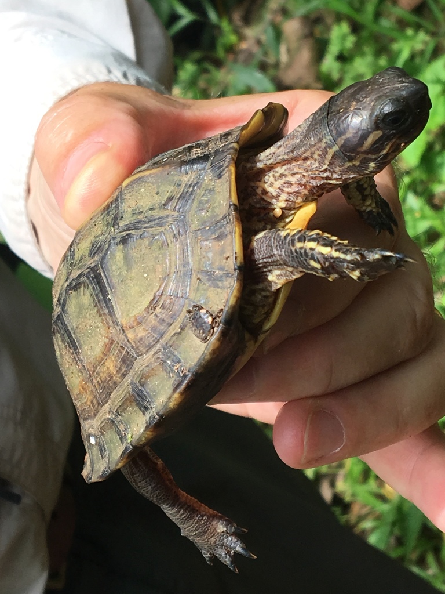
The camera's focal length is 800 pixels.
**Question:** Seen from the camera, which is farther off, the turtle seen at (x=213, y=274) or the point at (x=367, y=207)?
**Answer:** The point at (x=367, y=207).

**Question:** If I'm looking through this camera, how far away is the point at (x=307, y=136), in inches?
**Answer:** Approximately 7.6 inches.

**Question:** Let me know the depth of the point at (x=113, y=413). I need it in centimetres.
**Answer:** Approximately 20.1 centimetres.

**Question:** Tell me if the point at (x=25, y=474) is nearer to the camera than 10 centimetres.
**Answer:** No.

